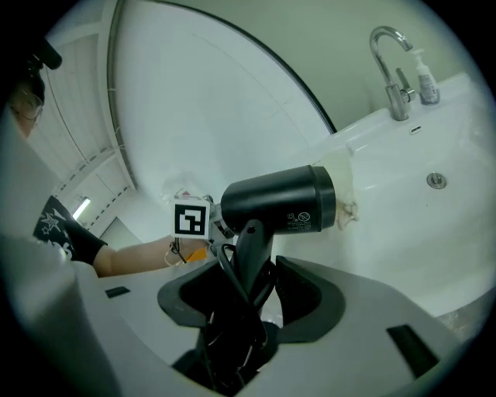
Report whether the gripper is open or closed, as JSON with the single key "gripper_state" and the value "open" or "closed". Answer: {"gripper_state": "open"}
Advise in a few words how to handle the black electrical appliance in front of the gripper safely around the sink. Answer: Grip it firmly and keep it dry.
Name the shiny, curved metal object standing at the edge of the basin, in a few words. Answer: a sink faucet
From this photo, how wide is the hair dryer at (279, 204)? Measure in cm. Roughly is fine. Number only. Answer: 6
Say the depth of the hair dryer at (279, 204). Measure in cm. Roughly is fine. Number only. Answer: 11
